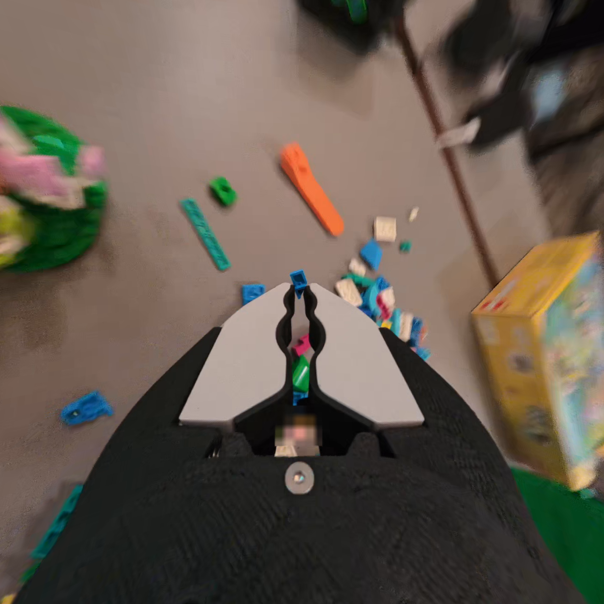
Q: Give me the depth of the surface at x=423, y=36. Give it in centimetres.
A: 26.1 cm
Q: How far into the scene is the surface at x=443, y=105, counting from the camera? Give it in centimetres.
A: 27.9 cm
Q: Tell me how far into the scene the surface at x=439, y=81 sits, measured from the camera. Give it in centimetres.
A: 27.5 cm
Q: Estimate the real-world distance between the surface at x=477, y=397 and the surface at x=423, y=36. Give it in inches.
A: 16.1 in
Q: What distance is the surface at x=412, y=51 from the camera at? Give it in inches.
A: 10.0 in
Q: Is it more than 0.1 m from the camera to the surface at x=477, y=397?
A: yes
